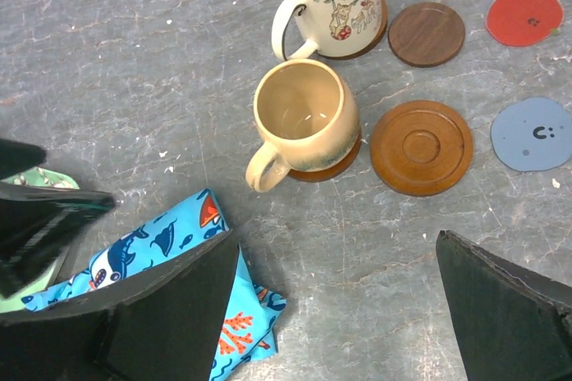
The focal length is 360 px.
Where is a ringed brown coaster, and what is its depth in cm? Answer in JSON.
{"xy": [427, 28], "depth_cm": 42.4}
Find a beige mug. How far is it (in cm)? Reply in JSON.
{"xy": [306, 111], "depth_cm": 39.1}
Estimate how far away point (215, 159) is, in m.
0.43
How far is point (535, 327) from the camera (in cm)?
7.4
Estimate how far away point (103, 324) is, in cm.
6.6
